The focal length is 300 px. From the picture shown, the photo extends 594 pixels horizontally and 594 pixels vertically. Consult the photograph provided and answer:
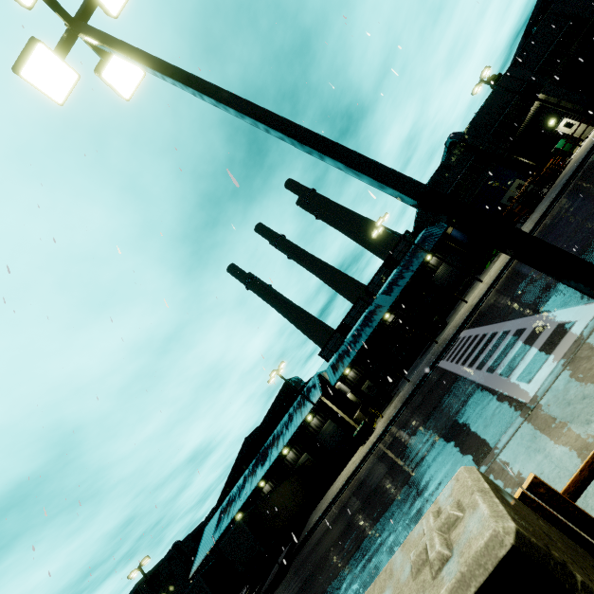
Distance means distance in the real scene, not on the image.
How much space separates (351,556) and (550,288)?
1174 cm

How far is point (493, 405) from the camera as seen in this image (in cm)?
847

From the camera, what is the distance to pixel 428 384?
18.8 m

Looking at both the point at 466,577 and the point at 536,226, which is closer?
the point at 466,577

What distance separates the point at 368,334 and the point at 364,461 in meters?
17.0

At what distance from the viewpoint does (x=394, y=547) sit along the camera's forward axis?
8.18m

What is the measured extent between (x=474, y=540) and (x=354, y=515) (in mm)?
15246

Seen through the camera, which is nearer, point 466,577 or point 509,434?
point 466,577

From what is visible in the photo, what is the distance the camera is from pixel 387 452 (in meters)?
16.5

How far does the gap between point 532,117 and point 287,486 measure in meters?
40.7

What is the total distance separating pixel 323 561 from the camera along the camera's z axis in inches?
543

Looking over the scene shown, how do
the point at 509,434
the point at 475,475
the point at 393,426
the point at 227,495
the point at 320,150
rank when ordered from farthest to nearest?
the point at 227,495 → the point at 393,426 → the point at 509,434 → the point at 320,150 → the point at 475,475

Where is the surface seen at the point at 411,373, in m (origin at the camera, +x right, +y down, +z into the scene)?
(10.96, 7.34, 29.03)

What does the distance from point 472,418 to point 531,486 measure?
25.5 ft

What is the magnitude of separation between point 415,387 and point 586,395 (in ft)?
55.7

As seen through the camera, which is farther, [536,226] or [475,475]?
[536,226]

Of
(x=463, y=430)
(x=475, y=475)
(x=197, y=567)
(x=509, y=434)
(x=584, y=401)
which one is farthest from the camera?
(x=197, y=567)

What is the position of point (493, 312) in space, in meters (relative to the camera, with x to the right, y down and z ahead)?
(10.22, 0.79, 15.86)

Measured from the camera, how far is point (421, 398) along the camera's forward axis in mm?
18043

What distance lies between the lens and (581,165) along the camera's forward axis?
20.0 metres

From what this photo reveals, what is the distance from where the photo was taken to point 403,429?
16.9 meters

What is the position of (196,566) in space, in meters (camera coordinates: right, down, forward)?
(-10.58, 28.37, 31.73)

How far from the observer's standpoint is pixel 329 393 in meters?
35.9
